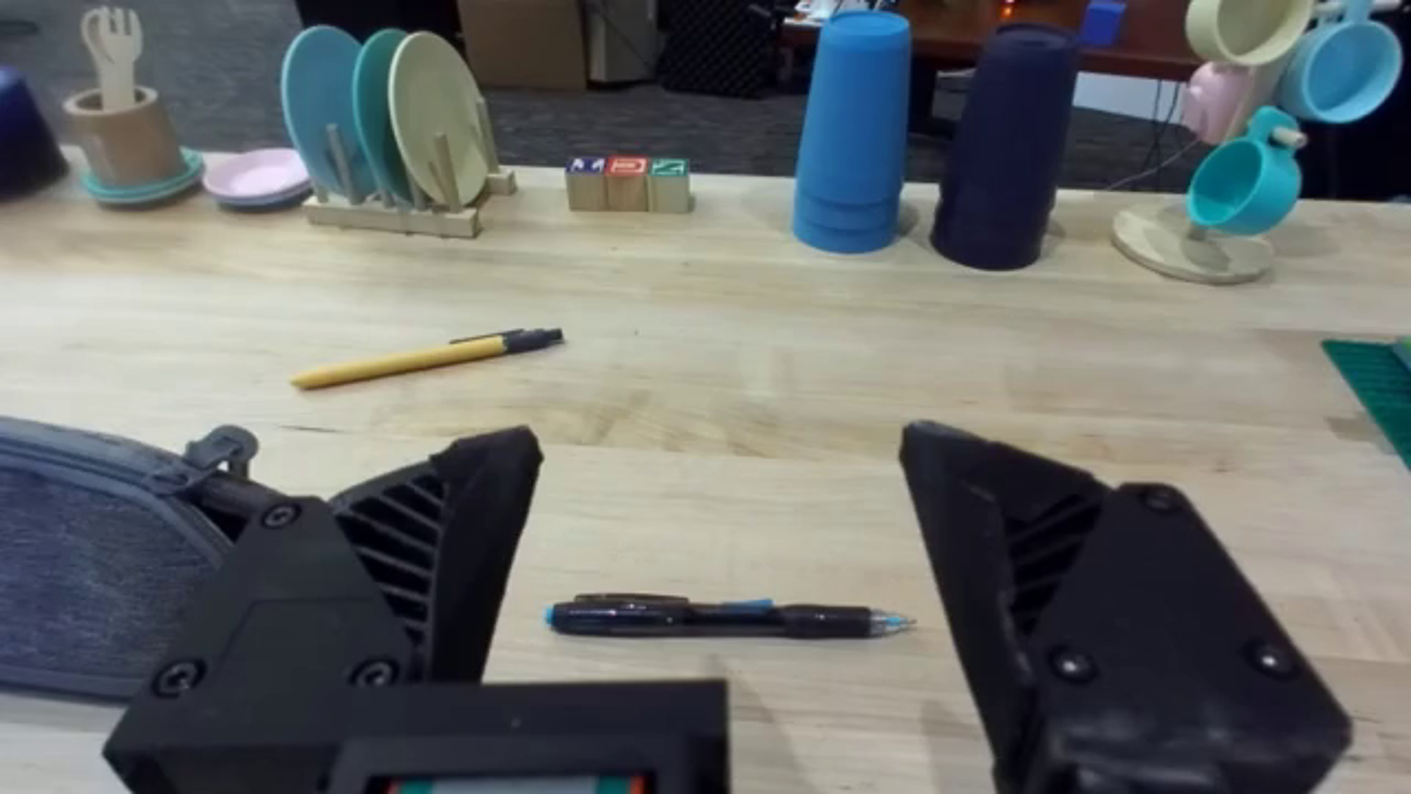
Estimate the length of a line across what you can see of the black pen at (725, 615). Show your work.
Actual size: about 14.4 cm
Endpoints: (547, 614), (909, 618)
Size in the image = sqrt((909 - 547)^2 + (618 - 614)^2) = 362 px
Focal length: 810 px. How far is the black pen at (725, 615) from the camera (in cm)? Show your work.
Depth = focal length * actual size / size in the image = 810 * 14.4 / 362 = 32.2 cm
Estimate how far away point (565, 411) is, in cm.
42.2
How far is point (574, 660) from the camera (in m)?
0.313
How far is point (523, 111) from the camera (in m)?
2.987
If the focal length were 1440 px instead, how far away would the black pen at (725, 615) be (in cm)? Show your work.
Depth = focal length * actual size / size in the image = 1440 * 14.4 / 362 = 57.3 cm
